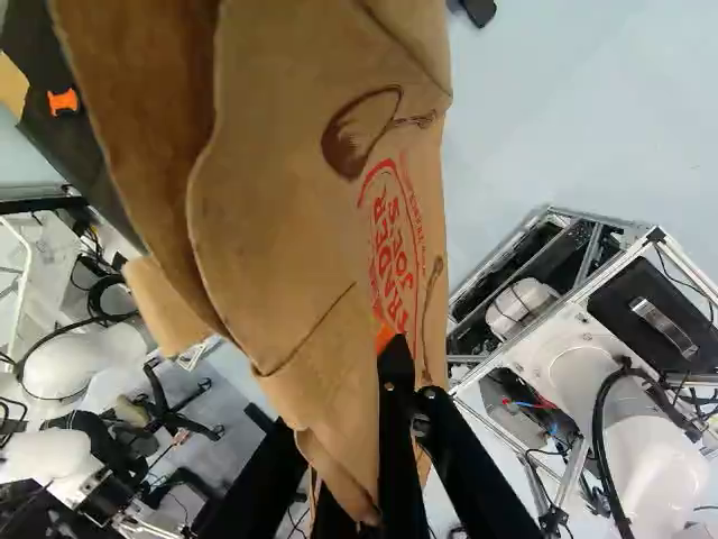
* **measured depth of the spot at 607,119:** 860 millimeters.
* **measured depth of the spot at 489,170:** 985 millimeters.
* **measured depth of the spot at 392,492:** 87 millimeters.
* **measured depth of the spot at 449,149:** 987 millimeters.
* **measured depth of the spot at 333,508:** 83 millimeters.
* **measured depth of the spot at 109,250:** 799 millimeters.
